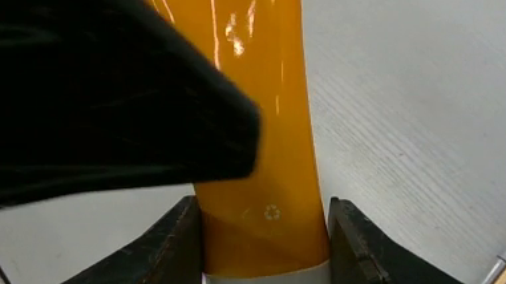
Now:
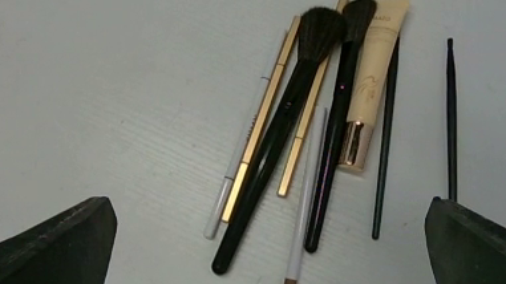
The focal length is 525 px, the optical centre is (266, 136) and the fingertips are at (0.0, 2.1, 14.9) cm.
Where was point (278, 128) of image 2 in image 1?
out of view
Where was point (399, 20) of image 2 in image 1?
out of view
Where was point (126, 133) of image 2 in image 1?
[401, 167]
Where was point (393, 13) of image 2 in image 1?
out of view
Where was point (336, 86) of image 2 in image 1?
out of view
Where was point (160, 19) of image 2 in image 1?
[471, 56]
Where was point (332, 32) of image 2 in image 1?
out of view
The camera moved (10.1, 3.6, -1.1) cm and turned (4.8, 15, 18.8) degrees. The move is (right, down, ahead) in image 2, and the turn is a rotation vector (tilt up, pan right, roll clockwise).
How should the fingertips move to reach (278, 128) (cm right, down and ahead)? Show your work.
Match in image 1: out of view, so can't triangulate
Depth: about 34.0 cm
Right of the camera = (x - centre x) * depth / focal length = (278 - 266) * 34.0 / 525 = 0.8 cm
Down from the camera = (y - centre y) * depth / focal length = (128 - 136) * 34.0 / 525 = -0.5 cm
From the fingertips = (right, down, depth) - fingertips = (0.8, -0.5, 34.0) - (0.0, 2.1, 14.9) = (0.8, -2.6, 19.1) cm
Between the fingers? no
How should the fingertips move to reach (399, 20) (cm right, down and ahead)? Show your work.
Match in image 1: out of view, so can't triangulate
Depth: about 35.2 cm
Right of the camera = (x - centre x) * depth / focal length = (399 - 266) * 35.2 / 525 = 8.9 cm
Down from the camera = (y - centre y) * depth / focal length = (20 - 136) * 35.2 / 525 = -7.8 cm
From the fingertips = (right, down, depth) - fingertips = (8.9, -7.8, 35.2) - (0.0, 2.1, 14.9) = (8.9, -9.9, 20.3) cm
Between the fingers? no
